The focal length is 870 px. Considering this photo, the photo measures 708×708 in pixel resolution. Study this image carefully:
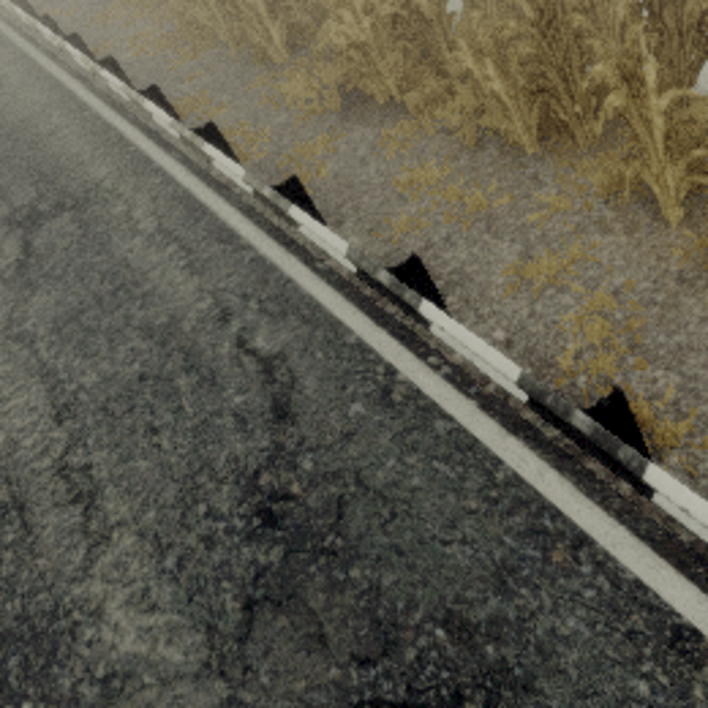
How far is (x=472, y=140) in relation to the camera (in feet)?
28.0

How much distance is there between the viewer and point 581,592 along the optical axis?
200 inches

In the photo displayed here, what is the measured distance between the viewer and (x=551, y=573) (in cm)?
522

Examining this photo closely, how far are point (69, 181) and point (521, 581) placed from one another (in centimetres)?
867

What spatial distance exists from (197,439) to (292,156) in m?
4.07

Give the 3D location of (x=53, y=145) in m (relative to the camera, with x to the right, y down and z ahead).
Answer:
(-4.32, -3.11, 12.74)

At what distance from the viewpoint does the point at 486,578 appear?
537cm

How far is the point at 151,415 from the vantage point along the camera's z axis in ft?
25.1

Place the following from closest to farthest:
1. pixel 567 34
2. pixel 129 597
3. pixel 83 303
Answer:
pixel 129 597, pixel 567 34, pixel 83 303

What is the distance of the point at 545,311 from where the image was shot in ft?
22.0

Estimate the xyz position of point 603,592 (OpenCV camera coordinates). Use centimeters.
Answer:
(138, 124, 502)

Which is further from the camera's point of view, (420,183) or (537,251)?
(420,183)

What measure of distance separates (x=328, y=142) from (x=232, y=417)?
3.97 meters

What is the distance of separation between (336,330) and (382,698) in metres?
3.02

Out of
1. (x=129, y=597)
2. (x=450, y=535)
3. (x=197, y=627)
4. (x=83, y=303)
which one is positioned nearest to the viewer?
(x=450, y=535)

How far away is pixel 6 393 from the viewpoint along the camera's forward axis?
28.8 feet

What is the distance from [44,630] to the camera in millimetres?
6603

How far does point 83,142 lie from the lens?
12392mm

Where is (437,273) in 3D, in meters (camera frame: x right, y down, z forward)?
(0.74, -0.74, 7.56)

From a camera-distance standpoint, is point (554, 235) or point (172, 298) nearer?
point (554, 235)

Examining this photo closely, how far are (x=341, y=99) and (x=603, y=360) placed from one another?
5.72m

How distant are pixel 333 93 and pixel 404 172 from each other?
1.97 meters

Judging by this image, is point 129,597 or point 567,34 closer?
point 129,597
